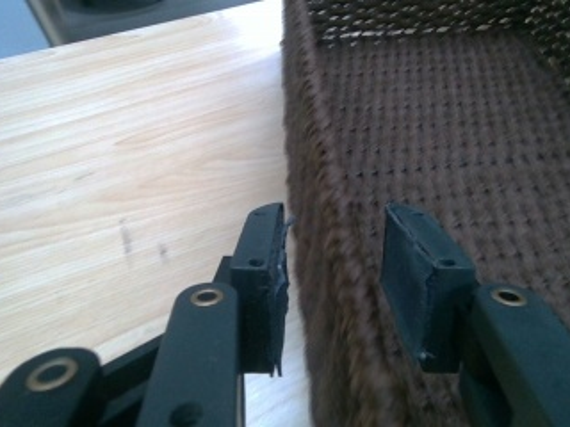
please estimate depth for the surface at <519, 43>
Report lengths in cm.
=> 36.8
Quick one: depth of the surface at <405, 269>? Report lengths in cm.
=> 8.9
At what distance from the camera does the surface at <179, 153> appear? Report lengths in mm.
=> 305
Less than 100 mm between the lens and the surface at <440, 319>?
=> Yep
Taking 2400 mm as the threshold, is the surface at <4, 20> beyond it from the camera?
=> Nope
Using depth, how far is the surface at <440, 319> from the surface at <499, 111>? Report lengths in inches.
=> 11.6
